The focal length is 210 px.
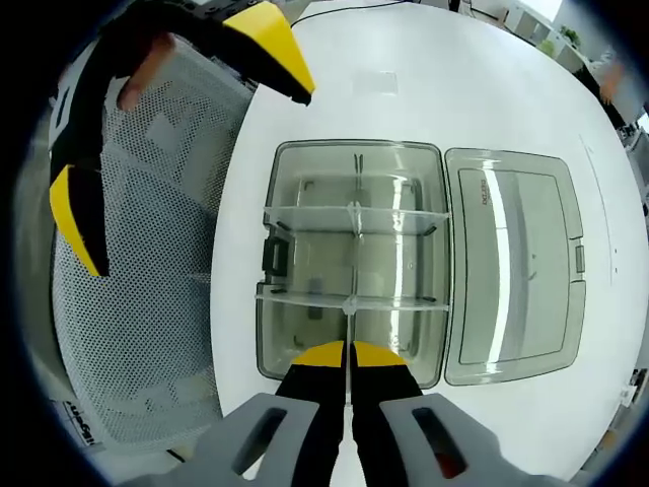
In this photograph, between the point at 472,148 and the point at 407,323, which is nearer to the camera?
the point at 472,148

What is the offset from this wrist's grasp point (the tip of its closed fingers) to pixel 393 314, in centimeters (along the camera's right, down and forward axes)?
(3.0, -0.3, 2.9)

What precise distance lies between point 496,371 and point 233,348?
21.7 cm

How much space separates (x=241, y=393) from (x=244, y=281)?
115 millimetres

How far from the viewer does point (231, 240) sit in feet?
0.598

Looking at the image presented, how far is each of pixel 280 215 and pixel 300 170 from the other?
57mm

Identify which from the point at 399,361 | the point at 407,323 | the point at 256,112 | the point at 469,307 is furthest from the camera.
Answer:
the point at 256,112

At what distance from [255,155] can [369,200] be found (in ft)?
0.419

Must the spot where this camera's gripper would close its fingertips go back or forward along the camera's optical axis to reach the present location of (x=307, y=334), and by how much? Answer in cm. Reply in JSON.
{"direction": "forward", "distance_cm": 3.4}

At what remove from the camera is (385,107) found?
0.190 meters

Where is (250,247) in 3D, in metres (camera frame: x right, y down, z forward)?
(-0.079, 0.000, 0.179)

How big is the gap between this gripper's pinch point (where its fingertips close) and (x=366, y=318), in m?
0.032

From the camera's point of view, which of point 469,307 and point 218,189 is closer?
point 469,307

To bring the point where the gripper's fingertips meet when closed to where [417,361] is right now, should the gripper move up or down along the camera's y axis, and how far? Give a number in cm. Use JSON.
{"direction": "down", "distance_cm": 3.3}

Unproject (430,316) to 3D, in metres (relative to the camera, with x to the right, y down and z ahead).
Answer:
(0.064, 0.049, 0.137)

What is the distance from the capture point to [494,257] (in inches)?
4.65

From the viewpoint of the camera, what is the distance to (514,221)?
115 millimetres

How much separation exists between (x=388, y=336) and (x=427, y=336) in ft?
0.103

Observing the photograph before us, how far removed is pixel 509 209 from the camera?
11.7 centimetres

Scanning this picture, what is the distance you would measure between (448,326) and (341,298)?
0.074 meters

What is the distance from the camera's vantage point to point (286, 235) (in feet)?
0.505

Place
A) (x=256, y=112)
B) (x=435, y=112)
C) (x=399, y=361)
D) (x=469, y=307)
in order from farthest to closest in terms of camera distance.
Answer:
(x=256, y=112)
(x=435, y=112)
(x=469, y=307)
(x=399, y=361)

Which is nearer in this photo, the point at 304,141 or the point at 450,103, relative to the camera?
the point at 304,141

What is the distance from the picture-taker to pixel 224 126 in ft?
0.661

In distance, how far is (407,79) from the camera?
196 millimetres

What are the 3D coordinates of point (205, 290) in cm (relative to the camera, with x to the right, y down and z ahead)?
(-14.5, 4.7, 19.5)

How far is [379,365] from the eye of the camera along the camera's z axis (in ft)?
0.259
